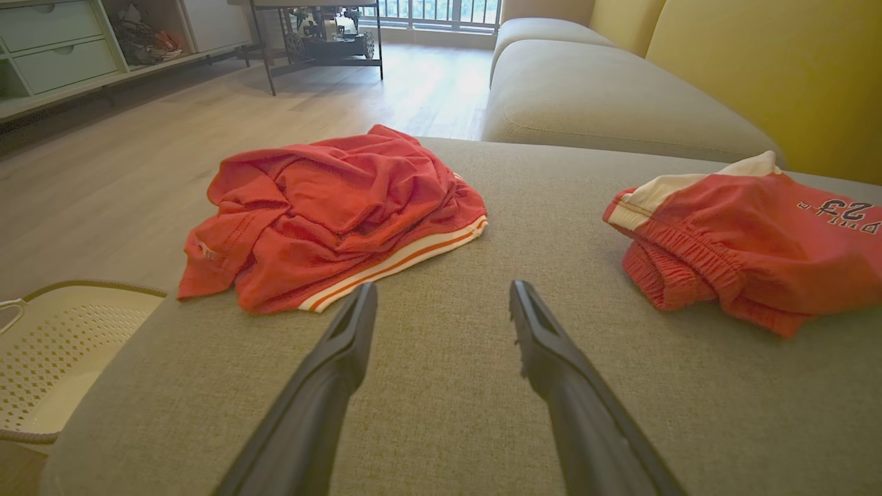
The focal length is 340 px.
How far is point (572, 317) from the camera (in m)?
0.212
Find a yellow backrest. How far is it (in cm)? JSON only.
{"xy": [771, 61], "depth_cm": 66.6}
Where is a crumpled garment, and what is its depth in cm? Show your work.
Location: (331, 200)
Edge pixels: (184, 251), (476, 192)
Size in pixels = √((476 − 184)² + (251 − 192)²) = 298 px
Real size ≈ 22.6 cm
Distance = focal length × real size / size in pixels = 340 × 22.6 / 298 = 25.8 cm
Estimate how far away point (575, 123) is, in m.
0.638
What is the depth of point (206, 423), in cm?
17.1
